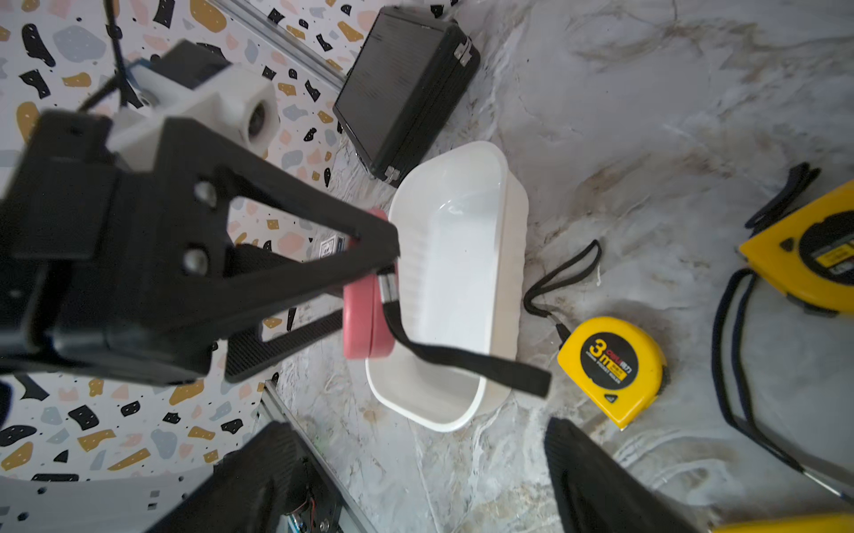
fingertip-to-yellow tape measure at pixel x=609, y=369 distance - 16.1 centimeters
